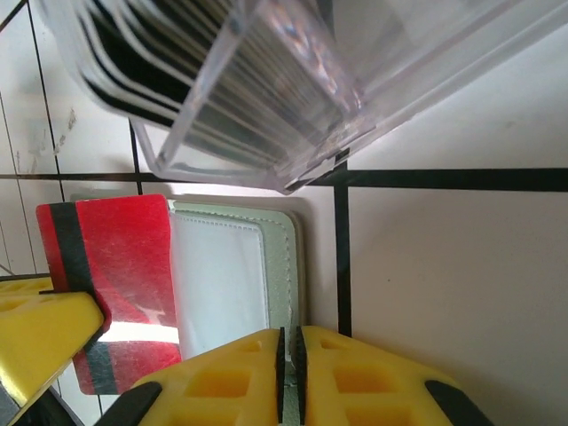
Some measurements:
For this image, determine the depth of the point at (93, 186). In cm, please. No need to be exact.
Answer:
18 centimeters
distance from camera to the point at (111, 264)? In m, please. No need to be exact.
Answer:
0.14 meters
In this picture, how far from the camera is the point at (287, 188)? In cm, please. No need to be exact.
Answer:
9 centimeters
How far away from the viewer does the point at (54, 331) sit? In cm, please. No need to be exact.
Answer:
13 centimeters
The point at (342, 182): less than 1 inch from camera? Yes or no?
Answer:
no
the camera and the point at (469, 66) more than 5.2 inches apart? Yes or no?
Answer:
no
